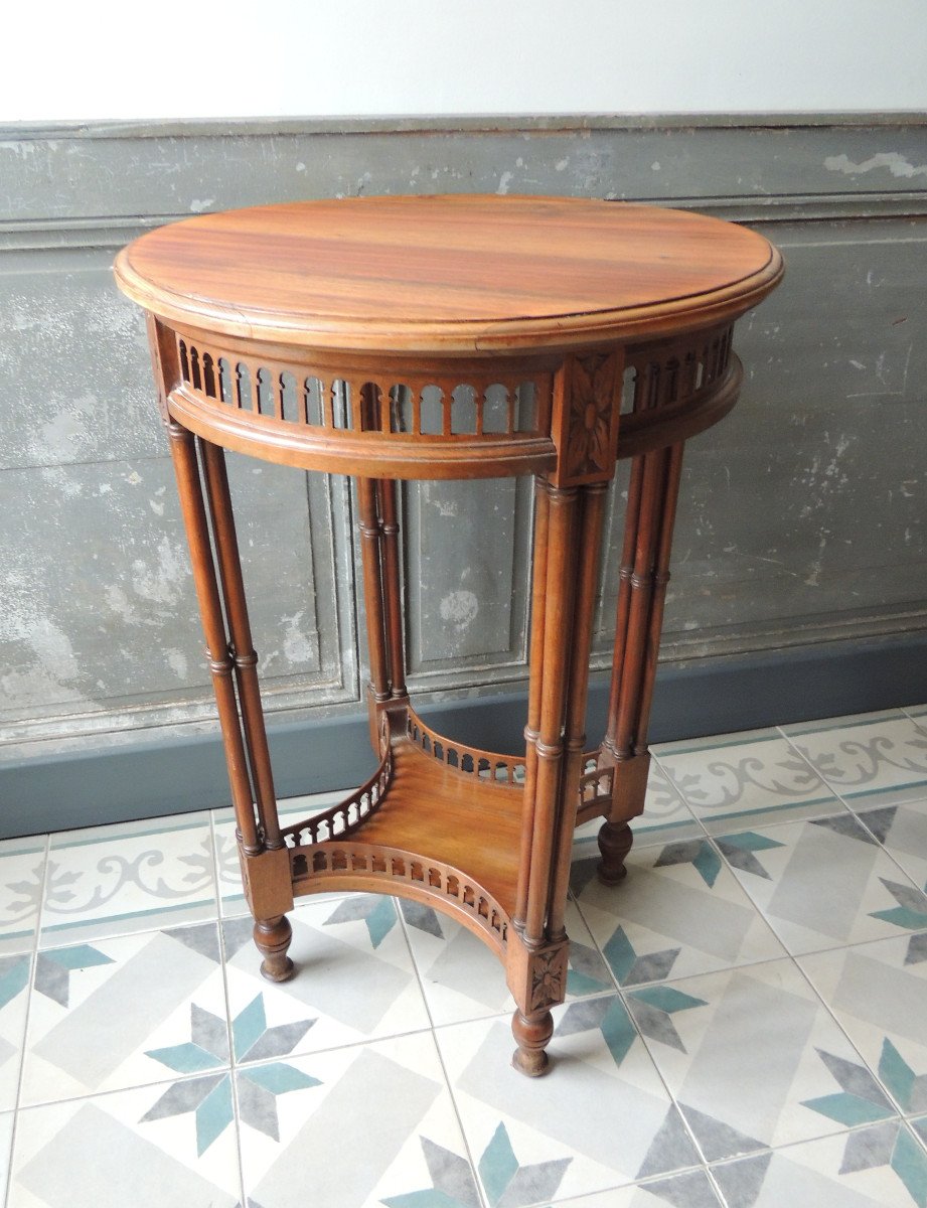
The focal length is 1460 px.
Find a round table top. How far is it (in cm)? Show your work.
Location: (449, 273)
Edges: (116, 273), (777, 268)
Size in the image = √((777 − 116)² + (273 − 268)²) = 661 px
Actual size ≈ 52.6 cm
Distance = focal length × actual size / size in the image = 1460 × 52.6 / 661 = 116.2 cm
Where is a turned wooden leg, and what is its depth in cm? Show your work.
Location: (635, 642)
Edges: (613, 882), (646, 379)
Size in the image = √((646 − 613)² + (882 − 379)²) = 504 px
Actual size ≈ 54.2 cm
Distance = focal length × actual size / size in the image = 1460 × 54.2 / 504 = 157.0 cm
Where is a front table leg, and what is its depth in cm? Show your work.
Location: (551, 757)
Edges: (531, 1076), (570, 491)
Size in the image = √((570 − 531)² + (1076 − 491)²) = 586 px
Actual size ≈ 51.4 cm
Distance = focal length × actual size / size in the image = 1460 × 51.4 / 586 = 128.1 cm
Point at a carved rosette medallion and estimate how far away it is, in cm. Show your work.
Location: (588, 418)
Edges: (580, 483), (595, 352)
Size in the image = √((595 − 580)² + (483 − 352)²) = 132 px
Actual size ≈ 10.1 cm
Distance = focal length × actual size / size in the image = 1460 × 10.1 / 132 = 111.7 cm
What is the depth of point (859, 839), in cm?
180.4
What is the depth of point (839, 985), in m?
1.58
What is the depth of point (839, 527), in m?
1.92
